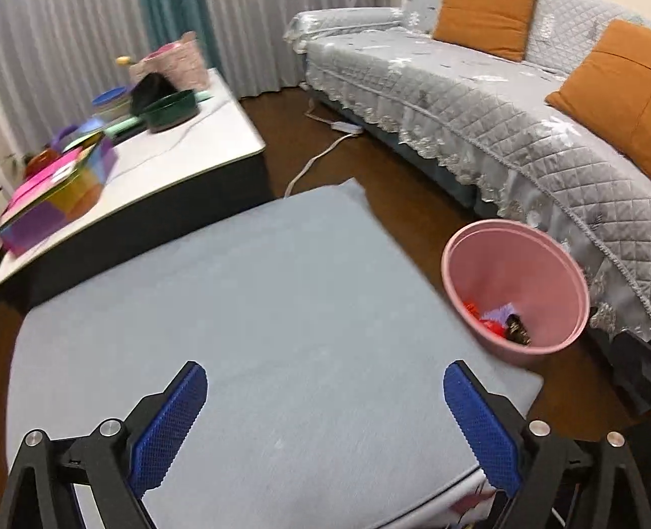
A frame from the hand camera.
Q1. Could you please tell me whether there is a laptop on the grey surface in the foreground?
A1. No, there isn't.

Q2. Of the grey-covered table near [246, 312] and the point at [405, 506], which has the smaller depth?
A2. the point at [405, 506]

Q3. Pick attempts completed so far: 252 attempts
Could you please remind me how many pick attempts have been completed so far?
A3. 252 attempts.

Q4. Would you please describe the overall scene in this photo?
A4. This is an indoor room with a dark brown floor, a sofa draped in a silvery quilted cover, and a white-topped table holding colourful containers. A large surface with a plain grey cover fills the foreground, with a pink bin beside it holding a few small items. Two black gripper fingers with blue textured pads reach in from the bottom of the view.

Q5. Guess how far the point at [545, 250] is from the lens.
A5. 43.4 cm

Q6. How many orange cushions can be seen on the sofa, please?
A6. Two orange cushions.

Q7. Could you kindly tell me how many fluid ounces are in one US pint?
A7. 16 US fluid ounces.

